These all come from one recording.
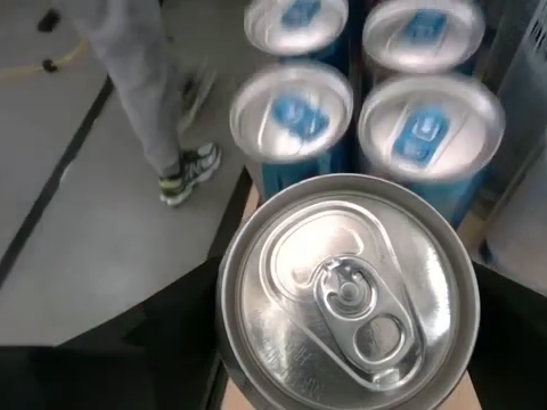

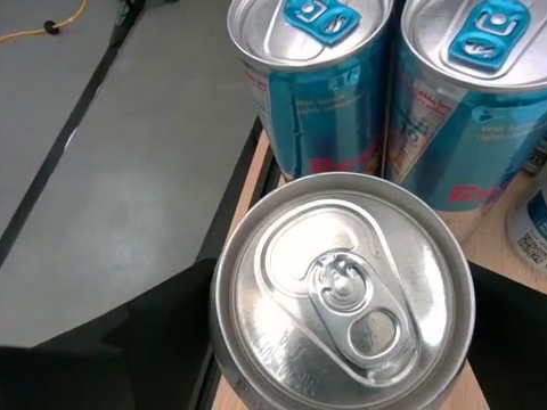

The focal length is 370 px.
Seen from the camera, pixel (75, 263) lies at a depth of 131 centimeters.
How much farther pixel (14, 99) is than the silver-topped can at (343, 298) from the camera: 170 centimeters.
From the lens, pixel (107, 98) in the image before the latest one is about 181 centimeters away.
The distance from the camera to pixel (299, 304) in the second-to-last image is 9 centimeters.
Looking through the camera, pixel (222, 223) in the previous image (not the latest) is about 134 centimeters away.
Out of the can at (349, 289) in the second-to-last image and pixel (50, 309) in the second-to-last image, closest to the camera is the can at (349, 289) in the second-to-last image.
